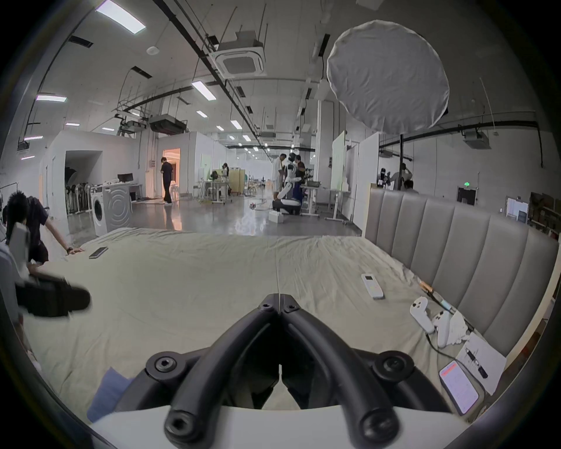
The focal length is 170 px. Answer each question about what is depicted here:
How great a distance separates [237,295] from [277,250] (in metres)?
0.388

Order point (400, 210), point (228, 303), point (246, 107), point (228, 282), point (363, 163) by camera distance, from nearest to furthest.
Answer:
1. point (228, 303)
2. point (228, 282)
3. point (400, 210)
4. point (363, 163)
5. point (246, 107)

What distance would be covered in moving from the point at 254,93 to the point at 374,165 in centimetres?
620.0

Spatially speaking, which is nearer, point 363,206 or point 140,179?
point 363,206

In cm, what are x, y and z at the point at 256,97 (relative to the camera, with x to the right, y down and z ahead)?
(-105.9, -546.7, 575.3)

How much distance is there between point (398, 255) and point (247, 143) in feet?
24.898

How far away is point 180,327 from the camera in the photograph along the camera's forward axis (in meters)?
0.313

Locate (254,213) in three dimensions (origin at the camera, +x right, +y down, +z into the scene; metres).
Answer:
(-0.658, -0.279, 4.107)

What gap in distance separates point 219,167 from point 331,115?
17.061 feet

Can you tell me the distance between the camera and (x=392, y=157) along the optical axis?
7189mm

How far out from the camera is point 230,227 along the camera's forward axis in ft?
9.706

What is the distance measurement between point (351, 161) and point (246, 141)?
522.0 cm

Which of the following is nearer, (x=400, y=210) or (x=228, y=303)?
(x=228, y=303)

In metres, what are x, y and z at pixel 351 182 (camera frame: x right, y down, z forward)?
(1.619, -0.958, 3.476)

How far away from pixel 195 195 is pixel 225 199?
172.0 cm

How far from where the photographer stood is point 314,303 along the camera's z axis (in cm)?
45.5

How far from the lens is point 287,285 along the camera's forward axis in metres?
0.546

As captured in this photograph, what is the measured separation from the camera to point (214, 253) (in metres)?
0.742

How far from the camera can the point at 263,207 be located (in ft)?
15.878

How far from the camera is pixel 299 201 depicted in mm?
4147

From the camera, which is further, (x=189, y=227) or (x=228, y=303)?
(x=189, y=227)

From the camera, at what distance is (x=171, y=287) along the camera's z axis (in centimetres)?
45.2

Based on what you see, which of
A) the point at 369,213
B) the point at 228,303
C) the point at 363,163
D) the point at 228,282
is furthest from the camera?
the point at 363,163
